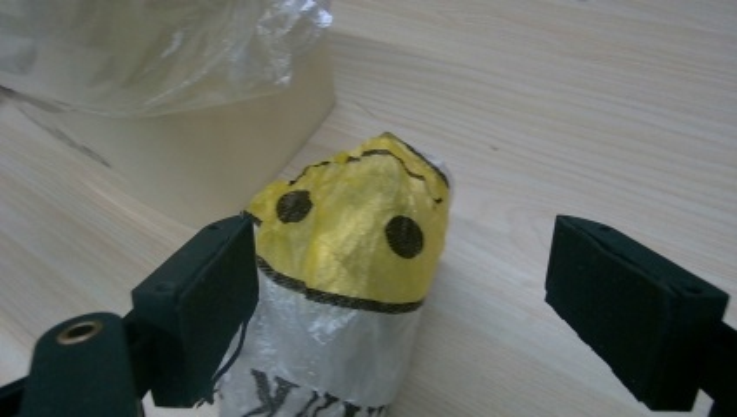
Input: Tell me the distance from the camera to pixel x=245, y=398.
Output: about 0.126 m
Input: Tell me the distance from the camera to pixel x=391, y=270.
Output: about 0.128 m
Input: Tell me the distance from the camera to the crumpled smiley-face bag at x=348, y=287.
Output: about 0.121 m
